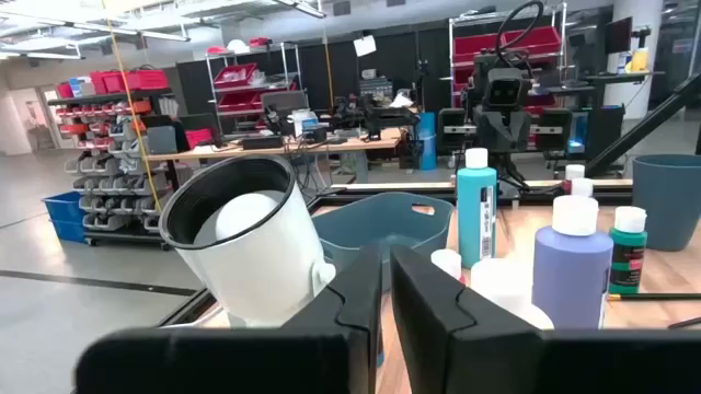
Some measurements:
**Question:** After a 180-degree roll of the camera about its lens axis, is the teal bottle at 629,235 pictured to the left or right of the blue bottle at 478,197?
**Answer:** Left.

**Question:** Would the blue bottle at 478,197 mostly fit inside a crop of the image's right half?
**Answer:** Yes.

**Question:** Would the left arm have the shorter reach to the teal bottle at 629,235, if arms stood at the photo's left and right edges?
**Answer:** No.

